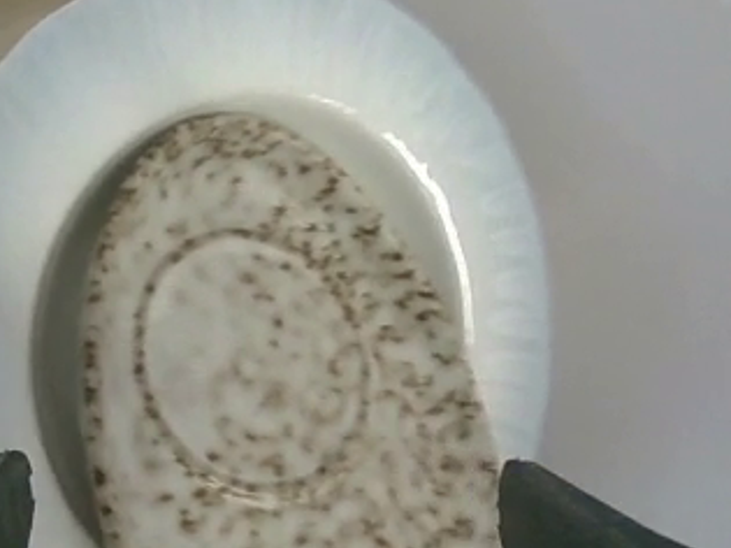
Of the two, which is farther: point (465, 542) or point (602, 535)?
point (465, 542)

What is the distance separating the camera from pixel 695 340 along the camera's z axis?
0.270 metres

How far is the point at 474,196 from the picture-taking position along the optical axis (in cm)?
25.8

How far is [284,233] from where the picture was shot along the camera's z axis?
234mm

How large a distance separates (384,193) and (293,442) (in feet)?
0.231

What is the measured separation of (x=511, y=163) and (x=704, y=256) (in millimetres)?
59

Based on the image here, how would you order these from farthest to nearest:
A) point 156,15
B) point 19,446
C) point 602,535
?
1. point 156,15
2. point 19,446
3. point 602,535

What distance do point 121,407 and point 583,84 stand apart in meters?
0.145

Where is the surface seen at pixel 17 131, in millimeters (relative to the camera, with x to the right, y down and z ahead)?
(-68, -28, 174)

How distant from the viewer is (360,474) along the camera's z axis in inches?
9.08

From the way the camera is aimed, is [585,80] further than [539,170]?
No

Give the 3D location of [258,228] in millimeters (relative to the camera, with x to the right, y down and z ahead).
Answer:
(-27, -11, 230)

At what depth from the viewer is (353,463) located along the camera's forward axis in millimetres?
230

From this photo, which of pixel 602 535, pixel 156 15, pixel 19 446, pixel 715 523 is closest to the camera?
pixel 602 535

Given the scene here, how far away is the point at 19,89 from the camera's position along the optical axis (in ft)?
0.571

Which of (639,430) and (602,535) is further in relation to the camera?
(639,430)

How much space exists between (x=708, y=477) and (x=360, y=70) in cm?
14.9

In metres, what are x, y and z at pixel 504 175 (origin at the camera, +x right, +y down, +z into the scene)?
(0.038, -0.027, 0.261)

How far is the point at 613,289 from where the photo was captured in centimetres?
27.7

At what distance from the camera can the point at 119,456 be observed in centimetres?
19.1

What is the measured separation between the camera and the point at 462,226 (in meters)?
0.258

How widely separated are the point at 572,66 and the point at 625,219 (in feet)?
0.156

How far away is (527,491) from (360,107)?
0.129 m
